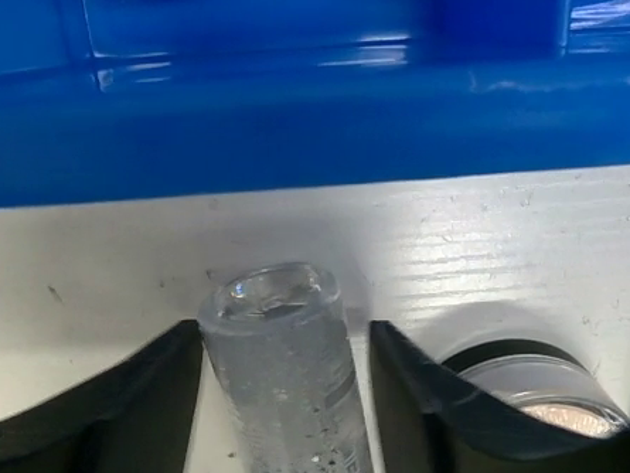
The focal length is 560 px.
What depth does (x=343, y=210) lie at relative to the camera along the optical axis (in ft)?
0.475

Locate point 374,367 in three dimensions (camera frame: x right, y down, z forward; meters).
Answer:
(0.014, 0.031, 0.129)

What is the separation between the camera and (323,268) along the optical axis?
0.149m

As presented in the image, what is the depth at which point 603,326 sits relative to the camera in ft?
0.524

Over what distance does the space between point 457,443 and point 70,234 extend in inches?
4.58

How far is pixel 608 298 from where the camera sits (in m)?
0.157

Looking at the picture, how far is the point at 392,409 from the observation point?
4.08 inches

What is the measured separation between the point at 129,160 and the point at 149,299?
103 millimetres

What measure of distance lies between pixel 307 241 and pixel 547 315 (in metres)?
0.072

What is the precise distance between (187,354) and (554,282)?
0.331ft

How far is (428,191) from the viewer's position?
0.472 feet

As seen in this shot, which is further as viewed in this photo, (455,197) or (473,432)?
(455,197)

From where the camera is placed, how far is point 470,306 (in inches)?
6.13

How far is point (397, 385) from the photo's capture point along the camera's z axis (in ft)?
0.321

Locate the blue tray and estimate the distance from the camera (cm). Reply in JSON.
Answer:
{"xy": [272, 136], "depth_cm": 5.5}

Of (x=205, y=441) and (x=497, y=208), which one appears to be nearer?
(x=497, y=208)

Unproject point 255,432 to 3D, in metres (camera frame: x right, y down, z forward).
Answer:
(-0.014, 0.047, 0.129)

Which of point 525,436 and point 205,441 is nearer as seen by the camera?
point 525,436
